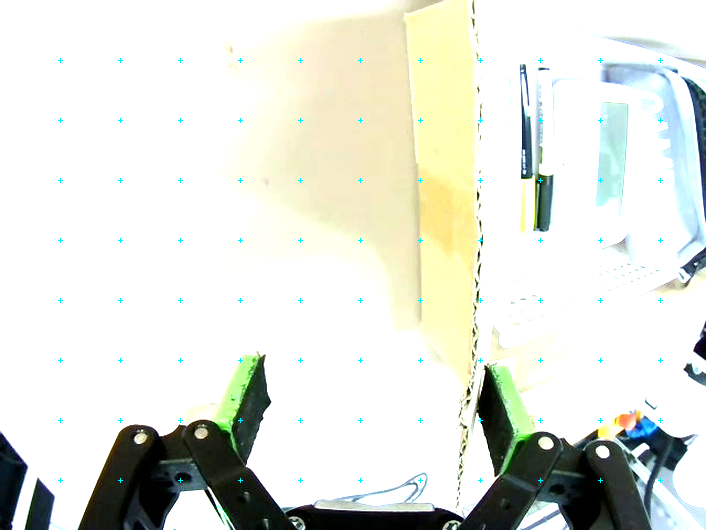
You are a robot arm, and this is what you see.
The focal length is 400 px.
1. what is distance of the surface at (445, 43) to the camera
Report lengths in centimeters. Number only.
18.7
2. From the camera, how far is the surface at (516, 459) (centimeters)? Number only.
8.6
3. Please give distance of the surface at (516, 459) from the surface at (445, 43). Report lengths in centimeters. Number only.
19.6
